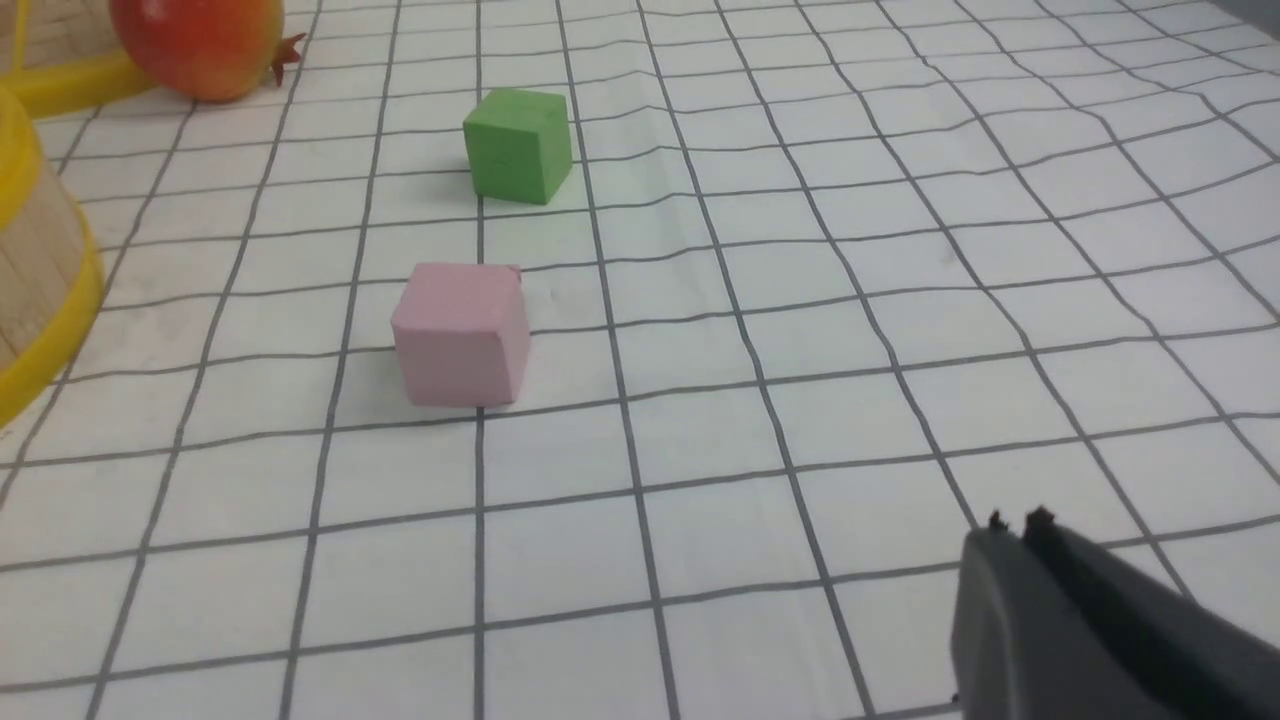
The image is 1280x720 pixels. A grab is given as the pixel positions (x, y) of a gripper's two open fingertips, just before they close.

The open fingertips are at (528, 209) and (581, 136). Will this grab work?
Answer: Yes

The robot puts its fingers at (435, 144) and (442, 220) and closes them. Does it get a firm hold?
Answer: No

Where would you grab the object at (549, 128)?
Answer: [[424, 188], [582, 131]]

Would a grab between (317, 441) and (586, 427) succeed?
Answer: No

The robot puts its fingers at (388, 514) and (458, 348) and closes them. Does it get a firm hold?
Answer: No

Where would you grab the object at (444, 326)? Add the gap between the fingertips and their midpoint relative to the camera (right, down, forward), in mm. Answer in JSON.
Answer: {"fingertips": [[387, 352], [555, 357]], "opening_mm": 59, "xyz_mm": [-65, -8, 314]}

